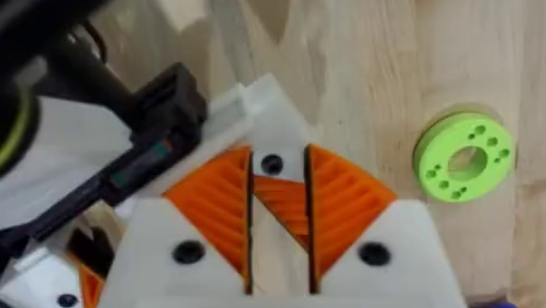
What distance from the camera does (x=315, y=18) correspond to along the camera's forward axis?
348mm

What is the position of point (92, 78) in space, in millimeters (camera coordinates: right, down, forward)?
(-72, -30, 175)

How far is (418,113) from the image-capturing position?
397 mm

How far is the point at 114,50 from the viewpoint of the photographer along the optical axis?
0.345 m

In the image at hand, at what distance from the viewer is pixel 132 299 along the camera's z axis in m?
0.122

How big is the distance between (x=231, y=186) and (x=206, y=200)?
0.040 ft

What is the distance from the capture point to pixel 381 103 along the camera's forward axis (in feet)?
1.277

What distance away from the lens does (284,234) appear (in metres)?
0.448

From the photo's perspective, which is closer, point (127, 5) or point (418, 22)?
point (127, 5)

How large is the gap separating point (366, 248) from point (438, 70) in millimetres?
287

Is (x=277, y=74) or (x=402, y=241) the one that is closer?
(x=402, y=241)

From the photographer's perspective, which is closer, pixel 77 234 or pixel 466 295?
pixel 77 234

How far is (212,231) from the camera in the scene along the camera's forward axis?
0.157 m

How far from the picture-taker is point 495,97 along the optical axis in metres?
0.397

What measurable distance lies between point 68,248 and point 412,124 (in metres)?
0.302

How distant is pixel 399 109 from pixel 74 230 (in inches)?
11.14

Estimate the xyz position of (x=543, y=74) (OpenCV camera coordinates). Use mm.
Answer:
(242, -71, 391)

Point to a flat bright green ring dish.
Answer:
(463, 156)
